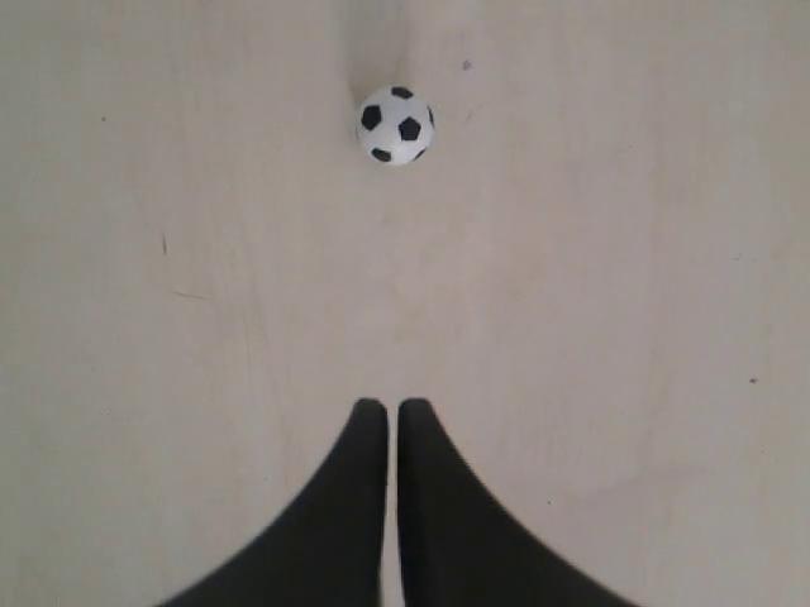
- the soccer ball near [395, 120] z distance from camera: 26.4 centimeters
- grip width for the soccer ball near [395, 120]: 3.4 centimeters
